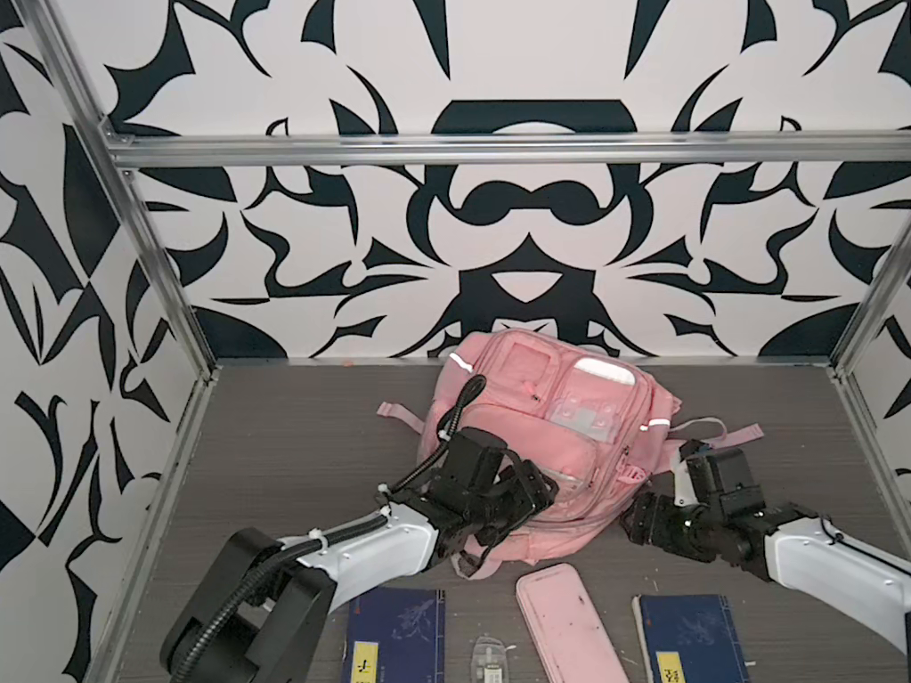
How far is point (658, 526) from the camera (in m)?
0.837
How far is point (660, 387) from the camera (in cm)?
114.5
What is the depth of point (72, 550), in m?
0.905
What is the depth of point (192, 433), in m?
1.194
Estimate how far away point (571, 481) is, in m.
1.003
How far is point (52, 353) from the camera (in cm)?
85.9
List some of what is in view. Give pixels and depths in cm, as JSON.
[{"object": "pink pencil case", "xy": [587, 675], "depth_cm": 85.6}, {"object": "clear plastic packet", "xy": [489, 658], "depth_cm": 88.5}]
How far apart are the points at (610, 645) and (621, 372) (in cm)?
49.0
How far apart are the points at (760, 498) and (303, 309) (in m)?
0.830
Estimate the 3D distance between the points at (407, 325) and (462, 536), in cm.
59.6
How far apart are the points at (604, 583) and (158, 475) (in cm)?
76.3
